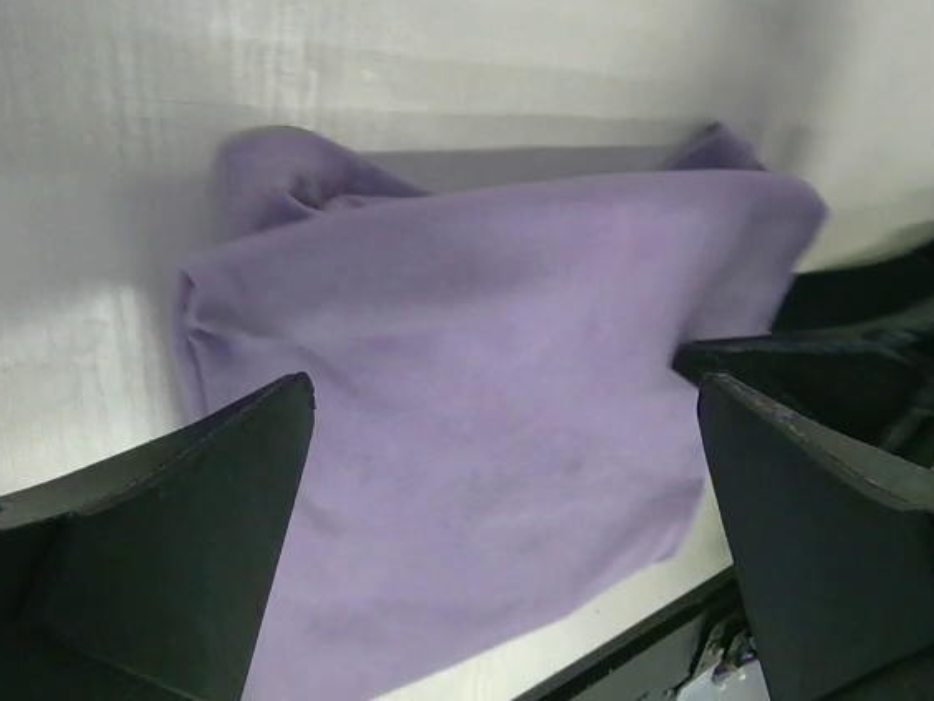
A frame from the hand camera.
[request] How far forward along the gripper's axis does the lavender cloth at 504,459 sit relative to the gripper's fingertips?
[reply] 0.04m
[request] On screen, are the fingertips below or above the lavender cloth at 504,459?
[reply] above
